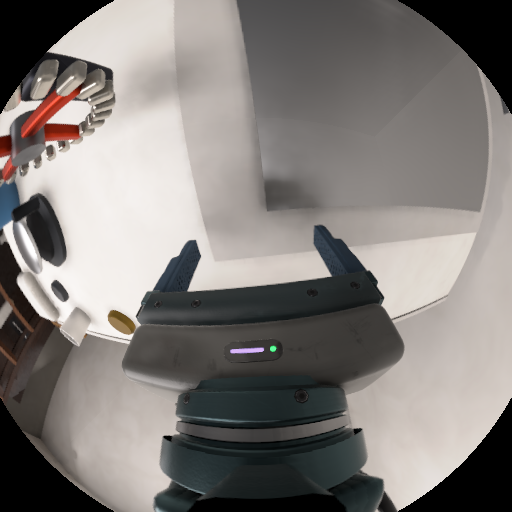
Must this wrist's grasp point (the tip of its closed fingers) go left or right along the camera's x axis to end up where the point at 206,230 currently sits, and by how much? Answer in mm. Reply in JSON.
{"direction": "left", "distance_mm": 55}

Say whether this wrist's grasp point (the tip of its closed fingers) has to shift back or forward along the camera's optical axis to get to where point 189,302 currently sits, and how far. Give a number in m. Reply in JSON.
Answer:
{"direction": "back", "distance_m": 0.090}

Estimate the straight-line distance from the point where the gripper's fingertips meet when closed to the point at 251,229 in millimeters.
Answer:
34

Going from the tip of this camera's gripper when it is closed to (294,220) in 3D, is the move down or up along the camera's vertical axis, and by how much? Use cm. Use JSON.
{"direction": "up", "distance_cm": 2.5}

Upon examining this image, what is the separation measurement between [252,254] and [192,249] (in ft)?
0.264

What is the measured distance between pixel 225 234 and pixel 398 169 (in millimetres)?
219

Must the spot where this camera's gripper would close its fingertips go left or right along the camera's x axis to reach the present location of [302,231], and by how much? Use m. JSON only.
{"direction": "right", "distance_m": 0.054}

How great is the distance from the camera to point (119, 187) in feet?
0.523

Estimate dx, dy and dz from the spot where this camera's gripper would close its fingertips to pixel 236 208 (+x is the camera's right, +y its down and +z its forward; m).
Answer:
(-0.020, -0.036, 0.016)

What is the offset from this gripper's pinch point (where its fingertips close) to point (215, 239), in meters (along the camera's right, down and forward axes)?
(-0.046, -0.005, 0.035)

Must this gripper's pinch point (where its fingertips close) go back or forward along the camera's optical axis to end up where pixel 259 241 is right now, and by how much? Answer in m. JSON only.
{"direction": "forward", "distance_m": 0.038}

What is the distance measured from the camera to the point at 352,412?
38.94 inches

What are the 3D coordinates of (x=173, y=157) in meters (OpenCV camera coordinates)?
(-0.086, -0.102, 0.149)

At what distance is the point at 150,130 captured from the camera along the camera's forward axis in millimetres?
129

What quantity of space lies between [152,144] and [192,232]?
0.114m

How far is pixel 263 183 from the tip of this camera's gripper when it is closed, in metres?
0.059

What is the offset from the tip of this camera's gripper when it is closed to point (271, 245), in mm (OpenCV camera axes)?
(19, 2, 41)

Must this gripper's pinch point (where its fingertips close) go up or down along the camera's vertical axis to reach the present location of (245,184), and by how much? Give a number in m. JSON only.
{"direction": "up", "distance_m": 0.057}

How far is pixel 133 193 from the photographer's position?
166 millimetres

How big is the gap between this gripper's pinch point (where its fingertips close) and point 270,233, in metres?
0.039
